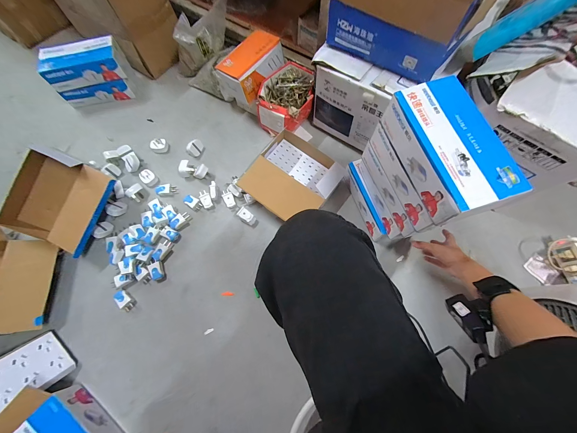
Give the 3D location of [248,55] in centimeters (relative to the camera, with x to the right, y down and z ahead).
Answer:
(-11.2, -44.5, 67.7)

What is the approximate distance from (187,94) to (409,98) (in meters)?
0.742

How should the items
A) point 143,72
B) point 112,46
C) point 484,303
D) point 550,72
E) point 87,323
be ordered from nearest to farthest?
point 484,303 < point 550,72 < point 87,323 < point 112,46 < point 143,72

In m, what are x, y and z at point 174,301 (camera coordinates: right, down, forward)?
(-0.293, 0.219, 0.629)

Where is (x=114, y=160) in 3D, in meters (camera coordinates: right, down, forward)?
(-0.533, -0.172, 0.751)

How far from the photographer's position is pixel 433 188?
0.368 meters

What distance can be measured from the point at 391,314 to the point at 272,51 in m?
0.735

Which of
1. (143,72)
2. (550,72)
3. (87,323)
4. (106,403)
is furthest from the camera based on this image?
(143,72)

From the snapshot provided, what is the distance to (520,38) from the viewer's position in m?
0.500

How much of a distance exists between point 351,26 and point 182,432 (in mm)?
942

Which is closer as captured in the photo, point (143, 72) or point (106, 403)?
point (106, 403)

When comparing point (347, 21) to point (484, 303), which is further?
point (347, 21)

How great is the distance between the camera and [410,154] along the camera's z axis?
39.9 centimetres

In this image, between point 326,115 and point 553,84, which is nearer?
point 553,84

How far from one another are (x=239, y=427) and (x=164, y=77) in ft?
3.518

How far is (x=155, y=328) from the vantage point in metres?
0.614

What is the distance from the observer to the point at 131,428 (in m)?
0.525

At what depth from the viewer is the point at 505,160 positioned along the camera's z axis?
1.159ft

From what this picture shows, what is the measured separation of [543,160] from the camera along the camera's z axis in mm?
514

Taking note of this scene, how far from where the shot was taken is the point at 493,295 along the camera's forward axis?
1.161 feet

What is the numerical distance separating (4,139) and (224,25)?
80.0 centimetres

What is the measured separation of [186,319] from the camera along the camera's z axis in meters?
0.618

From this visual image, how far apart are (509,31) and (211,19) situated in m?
0.783
